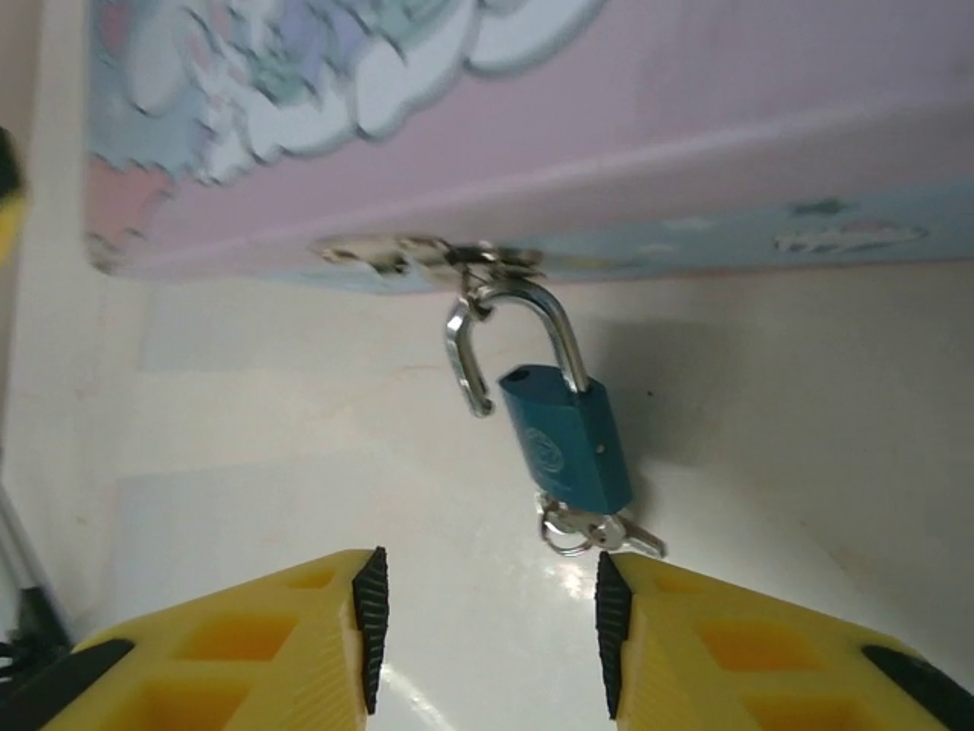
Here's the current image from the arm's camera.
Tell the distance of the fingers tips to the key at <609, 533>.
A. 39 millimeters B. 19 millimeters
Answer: A. 39 millimeters
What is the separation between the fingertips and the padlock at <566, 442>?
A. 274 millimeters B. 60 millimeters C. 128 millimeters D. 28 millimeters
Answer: D. 28 millimeters
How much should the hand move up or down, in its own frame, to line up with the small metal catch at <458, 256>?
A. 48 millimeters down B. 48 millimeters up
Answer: B. 48 millimeters up
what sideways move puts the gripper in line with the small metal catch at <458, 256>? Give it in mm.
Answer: 5 millimeters left
